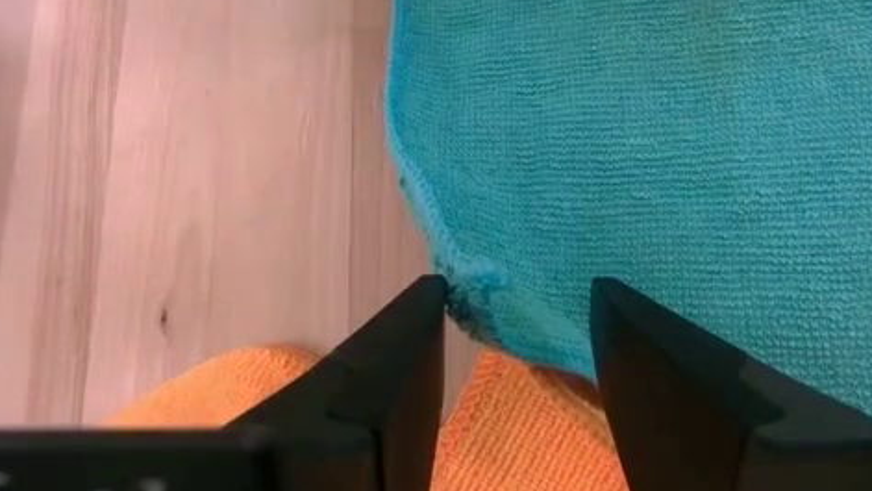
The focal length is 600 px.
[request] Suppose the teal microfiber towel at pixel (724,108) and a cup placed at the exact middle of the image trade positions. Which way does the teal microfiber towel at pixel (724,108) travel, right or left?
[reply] left
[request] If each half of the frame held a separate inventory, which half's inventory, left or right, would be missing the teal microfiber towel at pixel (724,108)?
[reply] left
